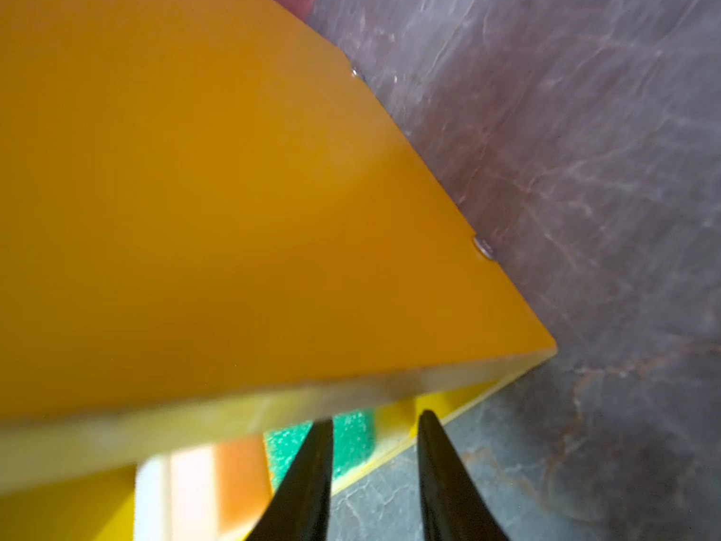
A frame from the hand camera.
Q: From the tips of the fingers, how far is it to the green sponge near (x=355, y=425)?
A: Roughly 12 millimeters.
